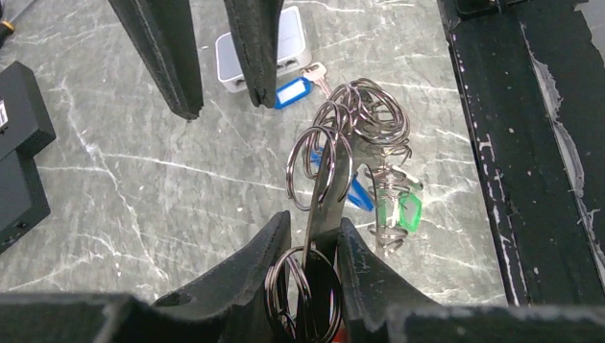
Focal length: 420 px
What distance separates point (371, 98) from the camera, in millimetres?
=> ~160 mm
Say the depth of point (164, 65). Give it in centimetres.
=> ~11.4 cm
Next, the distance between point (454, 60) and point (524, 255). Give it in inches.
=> ~7.7 in
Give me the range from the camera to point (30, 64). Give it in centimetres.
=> ~64.9 cm
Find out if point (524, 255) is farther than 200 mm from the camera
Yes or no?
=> yes
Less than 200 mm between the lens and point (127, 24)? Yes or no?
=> yes
